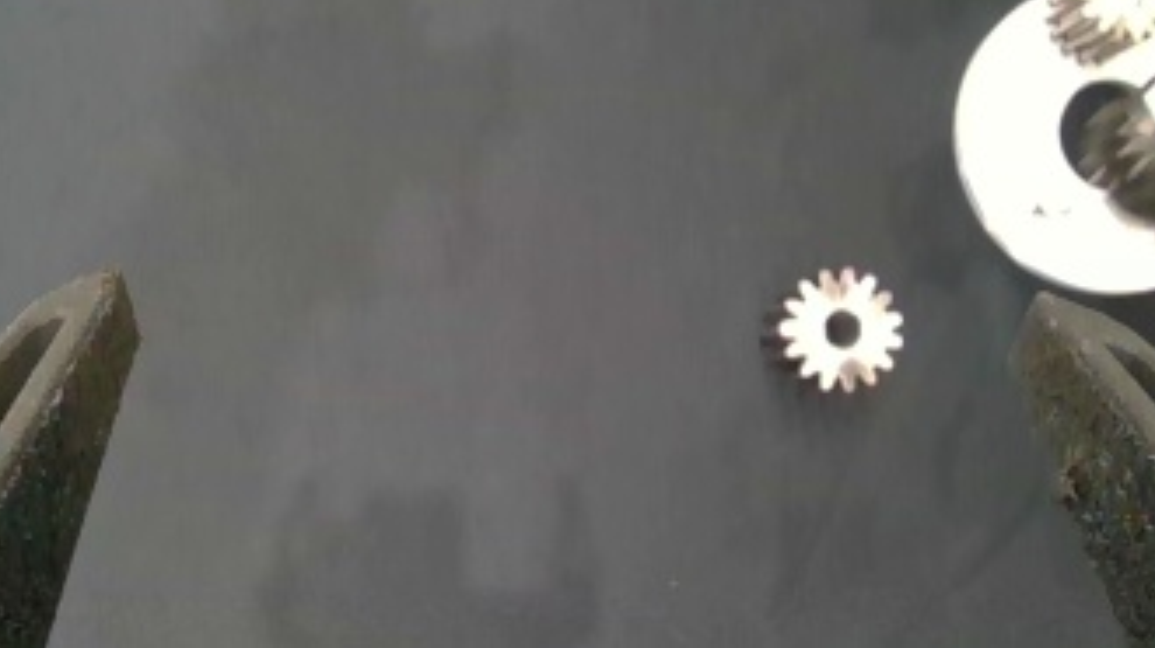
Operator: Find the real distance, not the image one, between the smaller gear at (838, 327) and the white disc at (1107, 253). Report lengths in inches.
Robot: 5.4
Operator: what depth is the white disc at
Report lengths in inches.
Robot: 19.7
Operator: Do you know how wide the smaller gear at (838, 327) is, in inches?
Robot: 1.9
